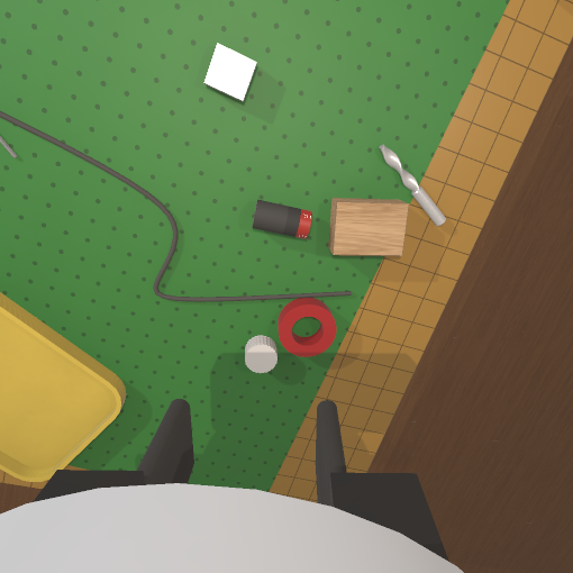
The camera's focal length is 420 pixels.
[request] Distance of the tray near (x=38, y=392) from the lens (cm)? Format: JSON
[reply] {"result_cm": 42.9}
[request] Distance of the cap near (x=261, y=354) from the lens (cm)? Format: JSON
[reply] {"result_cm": 41.5}
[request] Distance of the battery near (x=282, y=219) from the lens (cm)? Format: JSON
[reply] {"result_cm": 36.3}
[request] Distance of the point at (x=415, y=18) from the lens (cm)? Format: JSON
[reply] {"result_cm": 33.9}
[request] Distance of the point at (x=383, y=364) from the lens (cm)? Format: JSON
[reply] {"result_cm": 45.4}
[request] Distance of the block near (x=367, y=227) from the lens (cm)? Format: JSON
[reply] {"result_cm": 36.9}
